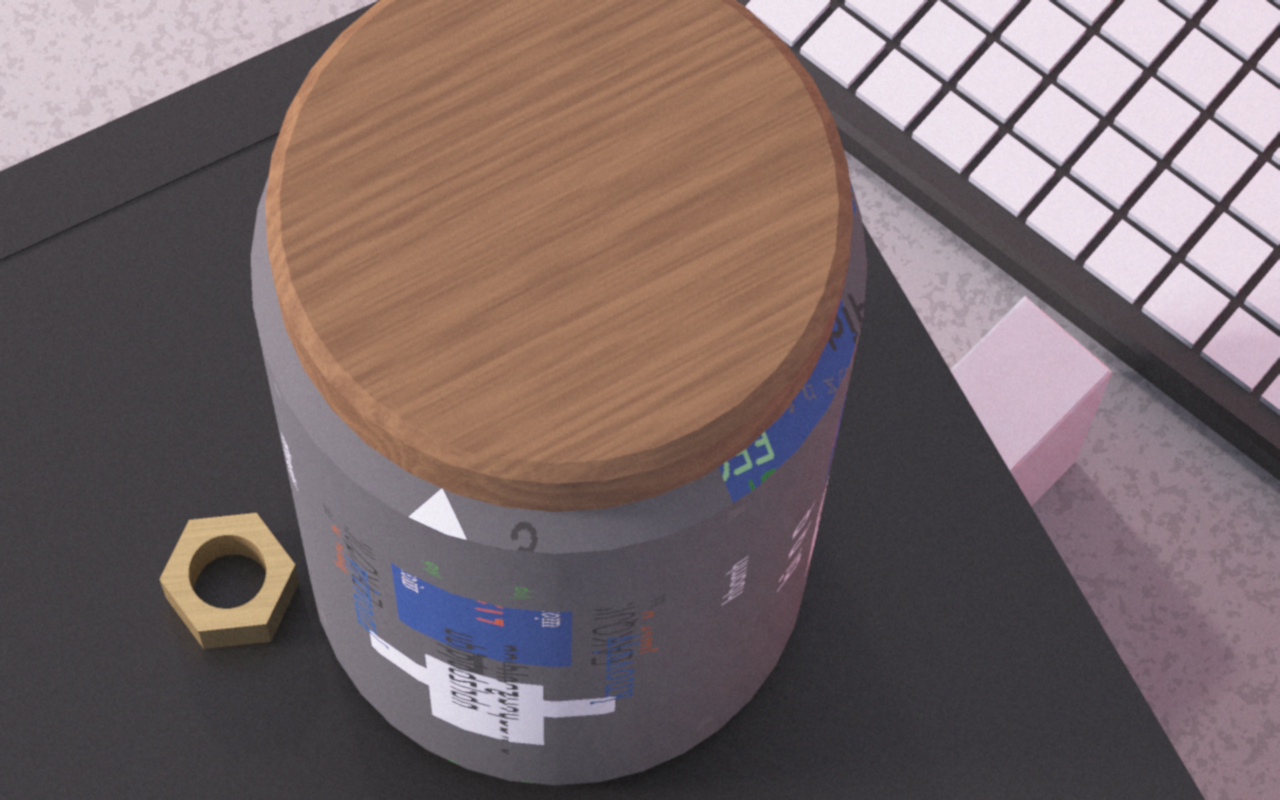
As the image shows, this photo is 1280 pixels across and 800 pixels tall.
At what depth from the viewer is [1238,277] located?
915mm

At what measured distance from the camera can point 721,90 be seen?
46.3cm

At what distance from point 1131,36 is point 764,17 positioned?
98 mm

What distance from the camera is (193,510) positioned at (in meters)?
0.593

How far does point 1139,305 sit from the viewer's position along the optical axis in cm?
91.4

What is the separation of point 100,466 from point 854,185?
1.252 feet

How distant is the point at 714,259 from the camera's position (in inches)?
17.88

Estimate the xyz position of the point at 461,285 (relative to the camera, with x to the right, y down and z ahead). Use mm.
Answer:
(-23, -15, 452)

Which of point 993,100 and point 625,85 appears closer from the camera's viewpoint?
point 625,85

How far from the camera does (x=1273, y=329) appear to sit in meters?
0.913

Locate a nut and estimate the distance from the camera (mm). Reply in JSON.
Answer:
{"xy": [216, 544], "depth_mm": 584}

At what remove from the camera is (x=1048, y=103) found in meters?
0.931

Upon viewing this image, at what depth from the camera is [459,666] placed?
0.517 meters

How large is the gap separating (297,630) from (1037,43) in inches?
16.12

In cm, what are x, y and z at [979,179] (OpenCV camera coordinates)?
(8.9, -5.8, 92.3)

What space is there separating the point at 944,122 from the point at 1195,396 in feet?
0.321

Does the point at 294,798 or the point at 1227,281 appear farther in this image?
the point at 1227,281

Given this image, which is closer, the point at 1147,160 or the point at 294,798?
the point at 294,798
